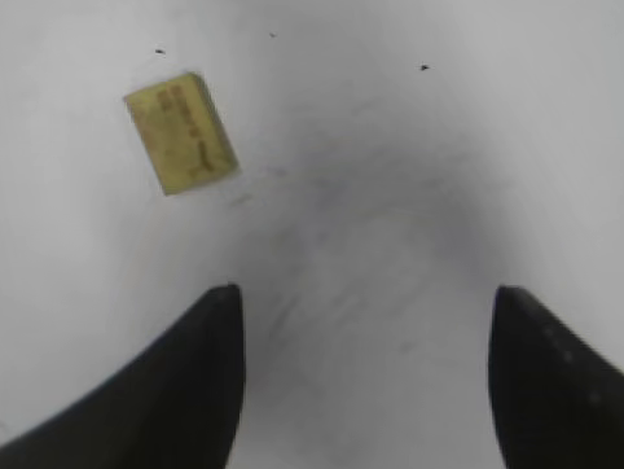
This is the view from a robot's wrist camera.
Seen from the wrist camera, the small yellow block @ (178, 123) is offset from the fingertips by 5 cm left.
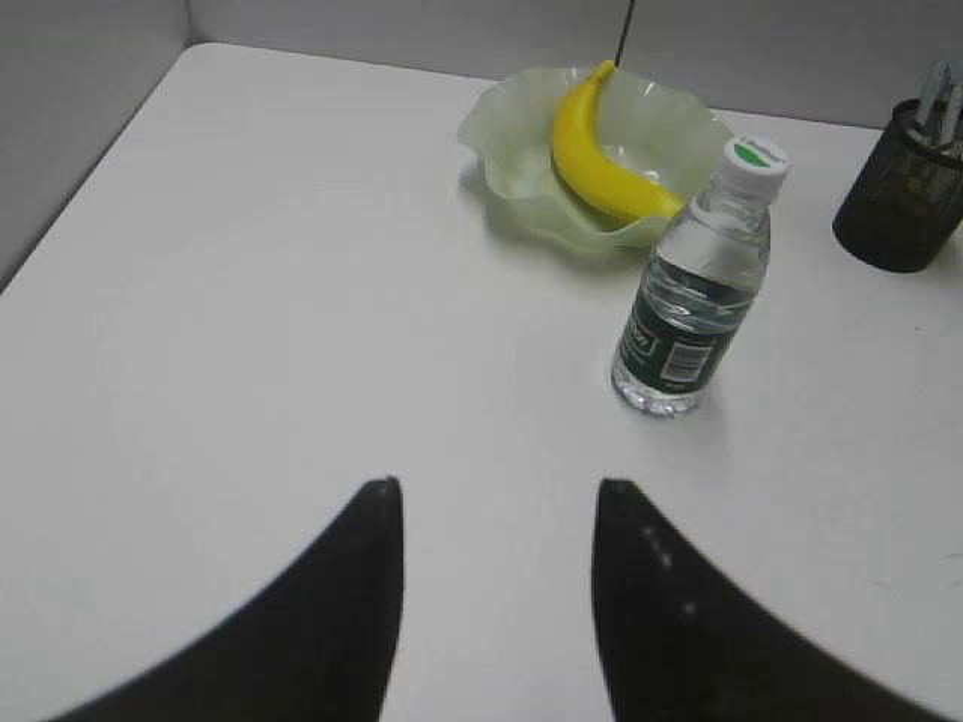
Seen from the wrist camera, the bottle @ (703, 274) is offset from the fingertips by 11 cm right.
